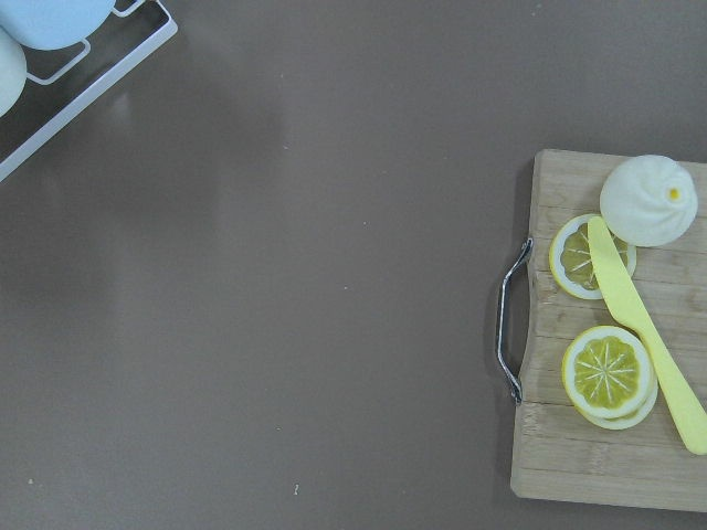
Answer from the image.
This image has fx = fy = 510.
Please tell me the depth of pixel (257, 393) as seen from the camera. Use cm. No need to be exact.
37
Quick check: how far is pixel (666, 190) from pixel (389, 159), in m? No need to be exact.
0.18
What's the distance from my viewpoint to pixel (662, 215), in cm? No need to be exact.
32
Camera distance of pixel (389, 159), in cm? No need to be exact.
37
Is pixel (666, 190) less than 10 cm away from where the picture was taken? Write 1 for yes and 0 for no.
0
